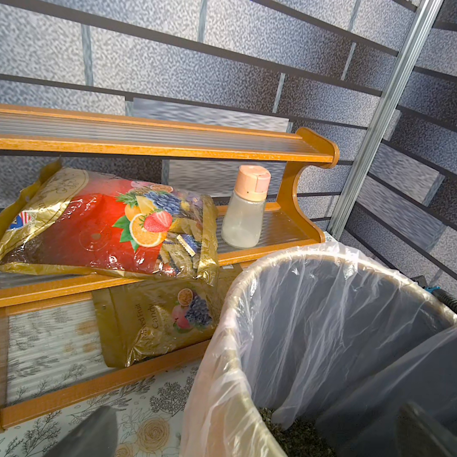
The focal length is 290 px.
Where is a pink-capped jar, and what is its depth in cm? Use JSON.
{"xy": [246, 205], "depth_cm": 42.5}
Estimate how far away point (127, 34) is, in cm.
42.4
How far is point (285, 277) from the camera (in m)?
0.28
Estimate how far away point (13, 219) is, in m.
0.32
